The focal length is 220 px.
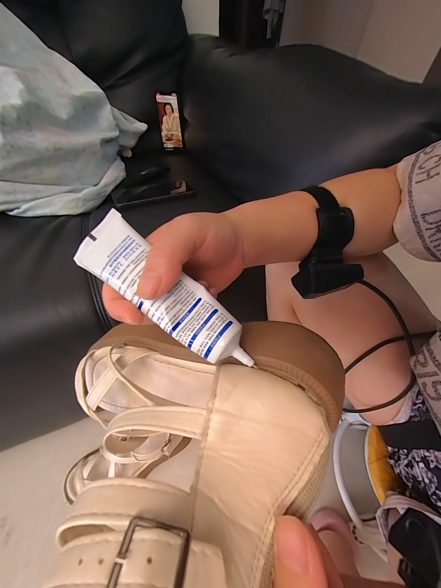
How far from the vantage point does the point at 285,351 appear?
13.8 centimetres

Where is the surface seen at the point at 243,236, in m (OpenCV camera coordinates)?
(0.019, -0.049, 0.188)

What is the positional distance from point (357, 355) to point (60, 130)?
0.610 metres

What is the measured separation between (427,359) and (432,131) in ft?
0.929

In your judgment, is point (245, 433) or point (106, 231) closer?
point (245, 433)

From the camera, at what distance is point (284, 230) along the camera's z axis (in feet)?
0.670

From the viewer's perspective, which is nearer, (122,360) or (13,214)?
(122,360)

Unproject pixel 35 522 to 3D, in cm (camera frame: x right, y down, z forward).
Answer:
(-36.1, 44.5, 43.3)

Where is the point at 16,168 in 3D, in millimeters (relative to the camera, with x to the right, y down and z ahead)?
(-316, -196, 345)

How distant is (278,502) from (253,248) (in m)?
0.168

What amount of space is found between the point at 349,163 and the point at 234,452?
1.306ft

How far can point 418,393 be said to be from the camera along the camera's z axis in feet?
1.001

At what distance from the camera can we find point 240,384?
0.123 m

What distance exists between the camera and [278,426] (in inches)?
4.61

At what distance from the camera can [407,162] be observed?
0.738 ft

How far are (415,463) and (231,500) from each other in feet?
1.140

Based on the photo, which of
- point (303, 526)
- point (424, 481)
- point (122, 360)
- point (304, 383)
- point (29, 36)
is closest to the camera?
point (303, 526)

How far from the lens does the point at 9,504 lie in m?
0.444

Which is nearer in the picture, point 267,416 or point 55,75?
point 267,416

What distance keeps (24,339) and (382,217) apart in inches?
17.61

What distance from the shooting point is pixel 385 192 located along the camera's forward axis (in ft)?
0.727

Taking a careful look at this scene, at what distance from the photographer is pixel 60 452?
0.495 meters

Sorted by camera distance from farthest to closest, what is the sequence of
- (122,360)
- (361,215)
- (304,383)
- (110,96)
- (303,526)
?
(110,96)
(361,215)
(122,360)
(304,383)
(303,526)
